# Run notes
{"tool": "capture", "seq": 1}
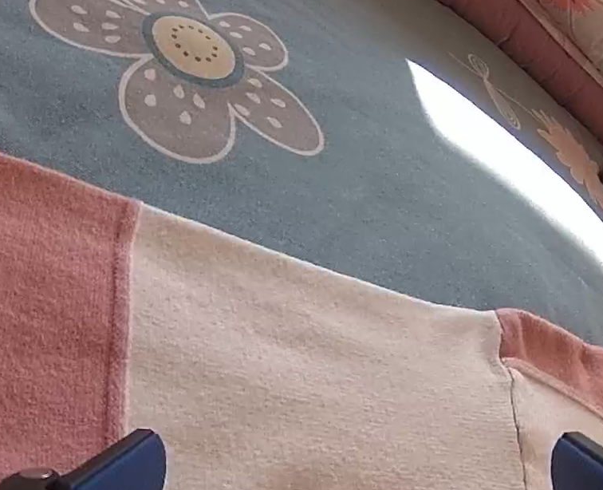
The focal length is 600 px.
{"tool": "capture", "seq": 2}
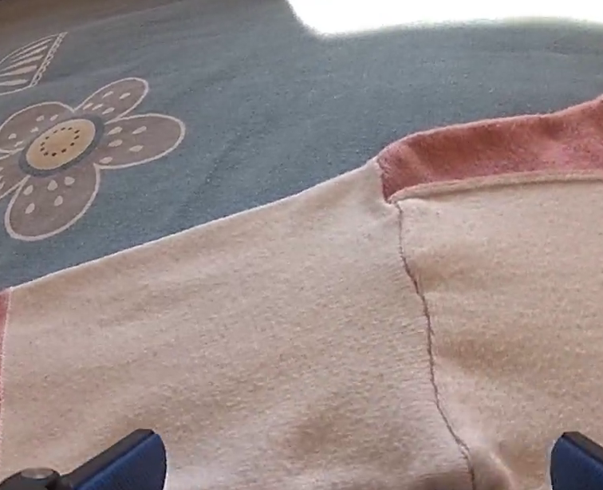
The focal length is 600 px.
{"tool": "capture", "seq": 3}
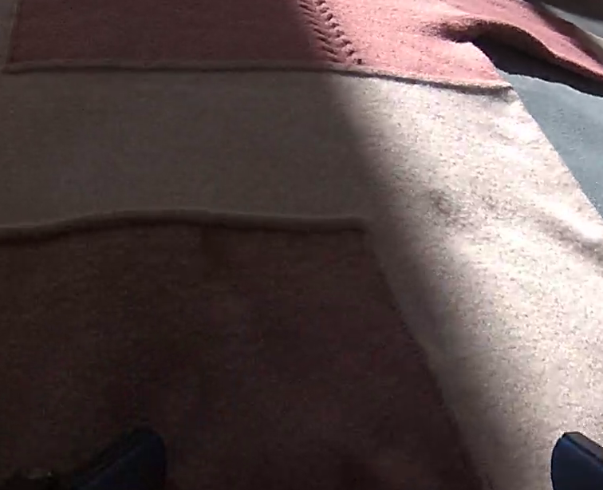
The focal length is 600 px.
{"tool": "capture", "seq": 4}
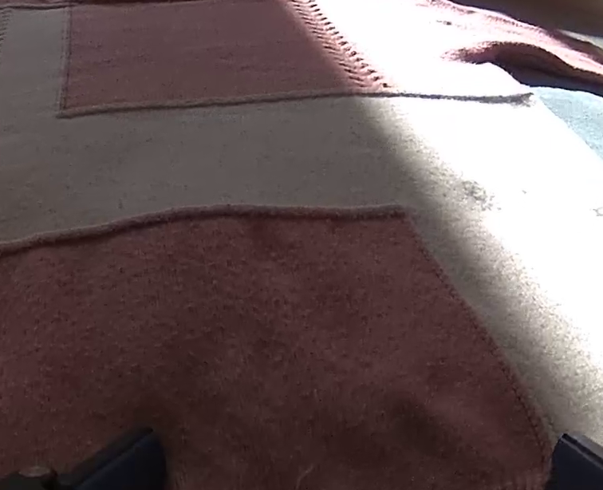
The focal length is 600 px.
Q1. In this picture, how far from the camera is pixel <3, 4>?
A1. 40.6 cm

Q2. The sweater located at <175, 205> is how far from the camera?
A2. 22.4 cm

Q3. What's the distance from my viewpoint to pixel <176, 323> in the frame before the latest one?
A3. 17.5 cm

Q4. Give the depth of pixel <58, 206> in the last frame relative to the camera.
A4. 21.7 cm

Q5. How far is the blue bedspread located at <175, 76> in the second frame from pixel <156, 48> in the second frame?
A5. 6.3 cm

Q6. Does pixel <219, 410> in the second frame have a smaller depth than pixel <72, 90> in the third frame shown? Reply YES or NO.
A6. YES

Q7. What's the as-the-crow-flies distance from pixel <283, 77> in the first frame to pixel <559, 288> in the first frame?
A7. 23.1 cm

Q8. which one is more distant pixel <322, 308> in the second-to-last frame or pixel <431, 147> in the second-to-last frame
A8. pixel <431, 147> in the second-to-last frame

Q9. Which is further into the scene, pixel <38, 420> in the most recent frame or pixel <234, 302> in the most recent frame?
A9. pixel <234, 302> in the most recent frame

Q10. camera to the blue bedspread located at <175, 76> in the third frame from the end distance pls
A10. 40.1 cm

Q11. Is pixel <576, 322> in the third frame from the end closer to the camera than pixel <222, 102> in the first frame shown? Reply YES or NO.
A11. YES

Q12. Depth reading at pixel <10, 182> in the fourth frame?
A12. 22.6 cm

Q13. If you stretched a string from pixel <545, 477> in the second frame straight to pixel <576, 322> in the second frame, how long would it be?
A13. 6.2 cm

